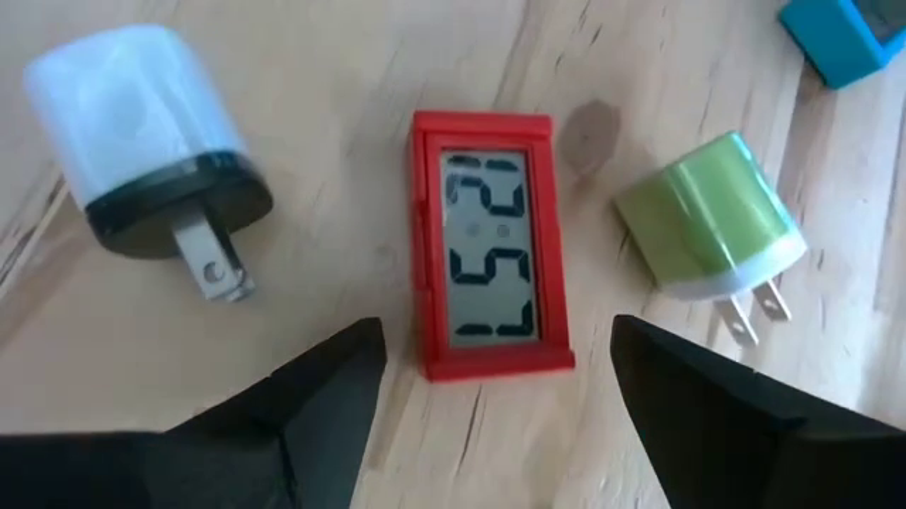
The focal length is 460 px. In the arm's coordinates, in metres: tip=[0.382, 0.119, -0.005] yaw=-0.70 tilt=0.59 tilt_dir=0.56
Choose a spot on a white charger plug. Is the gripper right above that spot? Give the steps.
White charger plug: at (143, 142)
Going straight down, the gripper lands at: (507, 331)
Error right in the image ≈ -0.070 m
Error up in the image ≈ 0.029 m
Image right, in the arm's axes = (cos(yaw), sin(yaw)) = (cos(-0.70), sin(-0.70)) = (0.765, -0.644)
Image up, in the arm's axes = (-sin(yaw), cos(yaw)) = (0.644, 0.765)
Move = error right * image right + error up * image up = -0.070 * (0.765, -0.644) + 0.029 * (0.644, 0.765) = (-0.035, 0.067) m
Goal = tip + move = (0.382, 0.119) + (-0.035, 0.067) = (0.347, 0.186) m
Distance to move = sqrt((-0.035)^2 + 0.067^2) = 0.076 m
Lined up (within 0.02 m)? 0.076 >= 0.02, so no
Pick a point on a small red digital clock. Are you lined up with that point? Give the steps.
Small red digital clock: at (489, 246)
Going straight down, the gripper lands at: (507, 331)
Error right in the image ≈ -0.006 m
Error up in the image ≈ 0.018 m
Image right, in the arm's axes = (cos(yaw), sin(yaw)) = (cos(-0.70), sin(-0.70)) = (0.765, -0.644)
Image up, in the arm's axes = (-sin(yaw), cos(yaw)) = (0.644, 0.765)
Move = error right * image right + error up * image up = -0.006 * (0.765, -0.644) + 0.018 * (0.644, 0.765) = (0.007, 0.018) m
Goal = tip + move = (0.382, 0.119) + (0.007, 0.018) = (0.389, 0.137) m
Distance to move = sqrt(0.007^2 + 0.018^2) = 0.019 m
Lined up (within 0.02 m)? 0.019 < 0.02, so yes
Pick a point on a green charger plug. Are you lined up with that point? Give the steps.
Green charger plug: at (708, 212)
Going straight down, the gripper lands at: (507, 331)
Error right in the image ≈ 0.040 m
Error up in the image ≈ 0.026 m
Image right, in the arm's axes = (cos(yaw), sin(yaw)) = (cos(-0.70), sin(-0.70)) = (0.765, -0.644)
Image up, in the arm's axes = (-sin(yaw), cos(yaw)) = (0.644, 0.765)
Move = error right * image right + error up * image up = 0.040 * (0.765, -0.644) + 0.026 * (0.644, 0.765) = (0.047, -0.006) m
Goal = tip + move = (0.382, 0.119) + (0.047, -0.006) = (0.429, 0.113) m
Distance to move = sqrt(0.047^2 + (-0.006)^2) = 0.047 m
Lined up (within 0.02 m)? 0.047 >= 0.02, so no
